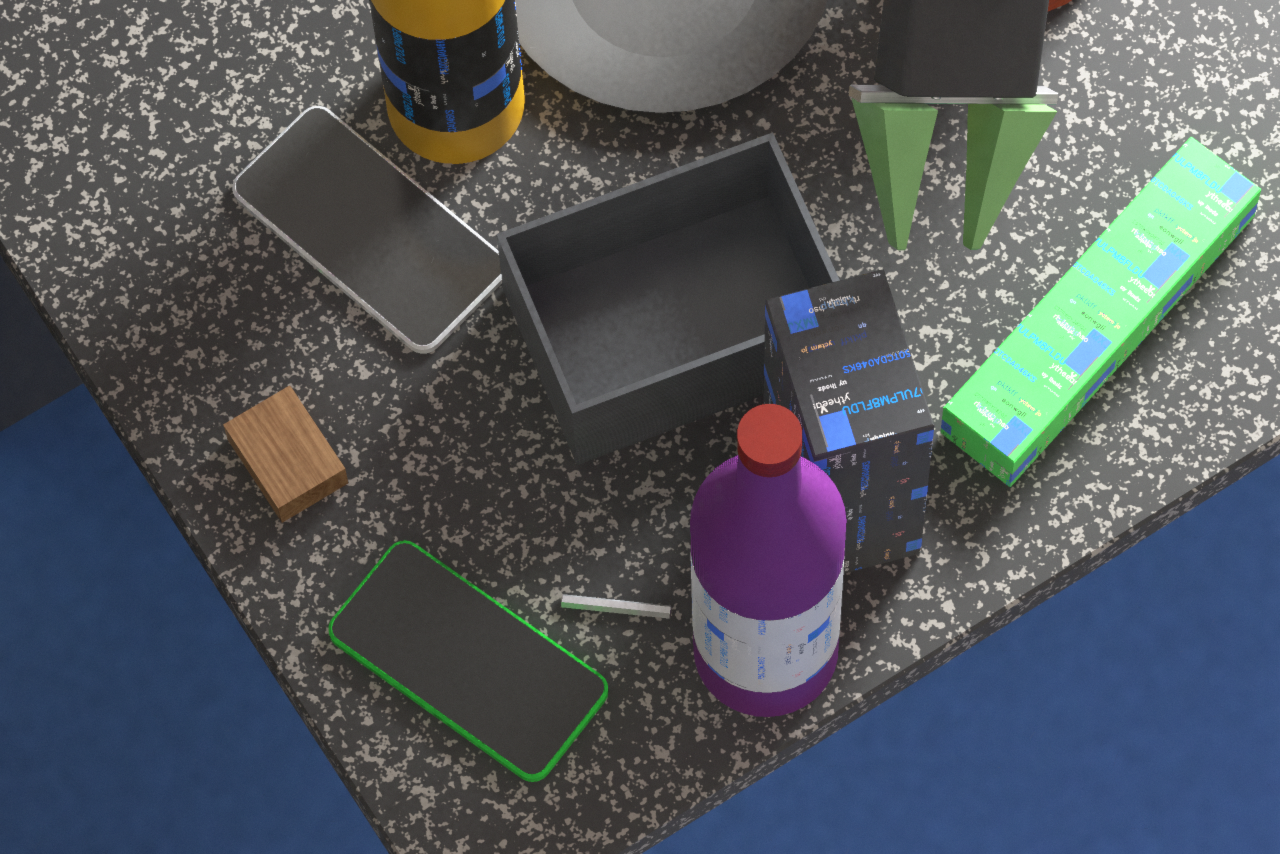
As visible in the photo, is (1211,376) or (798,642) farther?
(1211,376)

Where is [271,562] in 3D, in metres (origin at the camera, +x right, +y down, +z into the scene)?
(-0.195, 0.072, 2.392)

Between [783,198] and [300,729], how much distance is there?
102.5 centimetres

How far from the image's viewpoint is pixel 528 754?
7.678 feet

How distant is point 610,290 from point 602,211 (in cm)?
6.2

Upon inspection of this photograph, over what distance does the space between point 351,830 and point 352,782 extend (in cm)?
95.9

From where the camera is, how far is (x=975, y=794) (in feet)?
10.818

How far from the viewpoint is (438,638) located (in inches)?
93.11

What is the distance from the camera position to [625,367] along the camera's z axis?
2426 millimetres

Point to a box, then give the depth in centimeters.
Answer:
[1099, 311], 239.6 centimeters

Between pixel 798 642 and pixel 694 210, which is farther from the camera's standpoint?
pixel 694 210

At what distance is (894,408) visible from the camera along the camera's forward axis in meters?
2.221

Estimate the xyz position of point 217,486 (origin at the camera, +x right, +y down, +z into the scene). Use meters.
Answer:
(-0.225, 0.032, 2.408)

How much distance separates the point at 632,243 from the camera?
8.033ft

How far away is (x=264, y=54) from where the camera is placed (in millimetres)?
2504

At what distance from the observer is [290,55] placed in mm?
2503

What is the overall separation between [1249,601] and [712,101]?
1.020 meters
